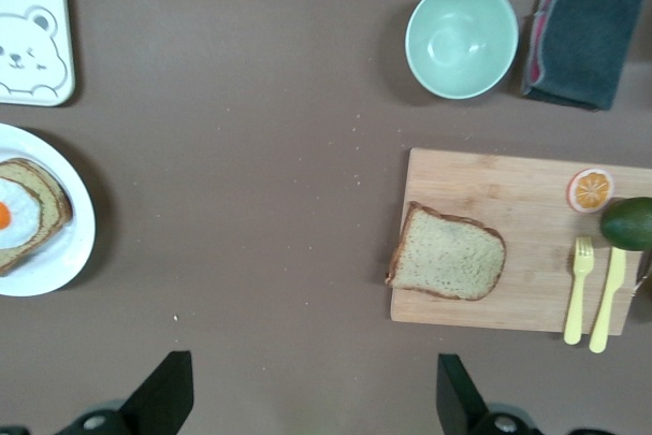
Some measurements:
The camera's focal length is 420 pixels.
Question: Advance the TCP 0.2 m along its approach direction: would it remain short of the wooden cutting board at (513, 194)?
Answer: yes

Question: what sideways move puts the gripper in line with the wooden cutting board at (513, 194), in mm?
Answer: right by 229

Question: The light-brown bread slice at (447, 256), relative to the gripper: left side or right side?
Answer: right

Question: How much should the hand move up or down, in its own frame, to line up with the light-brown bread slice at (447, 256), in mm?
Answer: down by 39

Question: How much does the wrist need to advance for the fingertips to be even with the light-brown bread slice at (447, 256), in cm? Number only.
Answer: 36.6

